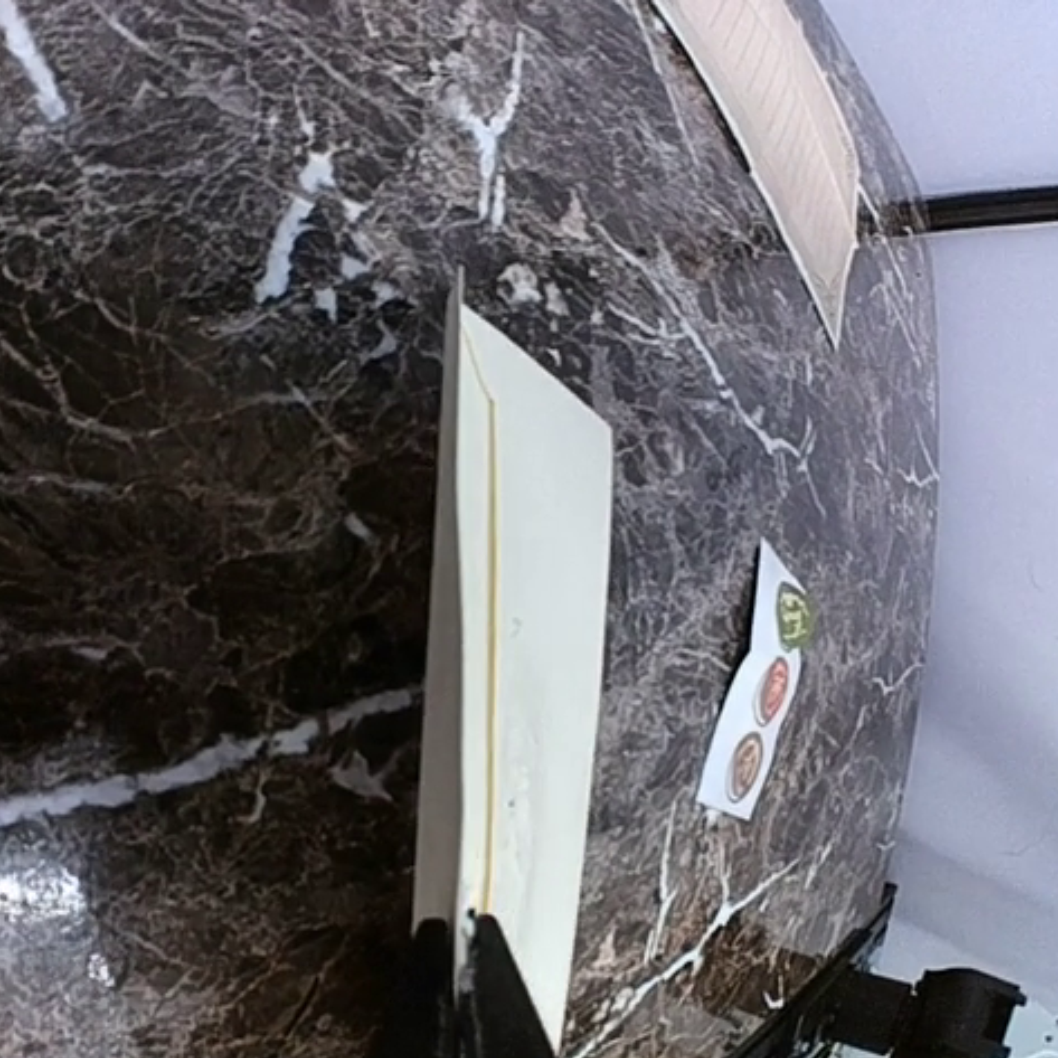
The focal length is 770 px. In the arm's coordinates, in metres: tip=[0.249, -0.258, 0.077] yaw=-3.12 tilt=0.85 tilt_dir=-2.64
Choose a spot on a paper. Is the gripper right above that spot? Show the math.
Paper: pixel (766, 681)
Where the gripper would land: (213, 805)
Offset right in the image ≈ 0.250 m
Offset up in the image ≈ -0.023 m (as if seen from straight overhead; perspective puts the point's pixel above the landing spot)
Image right, in the arm's axes = (cos(yaw), sin(yaw)) = (cos(-3.12), sin(-3.12)) = (-1.000, -0.022)
Image up, in the arm's axes = (-sin(yaw), cos(yaw)) = (0.022, -1.000)
Move = offset right × image right + offset up × image up = 0.250 × (-1.000, -0.022) + (-0.023) × (0.022, -1.000) = (-0.251, 0.018) m
Goal = tip + move = (0.249, -0.258) + (-0.251, 0.018) = (-0.002, -0.240) m
Distance to move = √((-0.251)² + 0.018²) = 0.252 m
Lined up (within 0.02 m)? 0.252 ≥ 0.02, so no
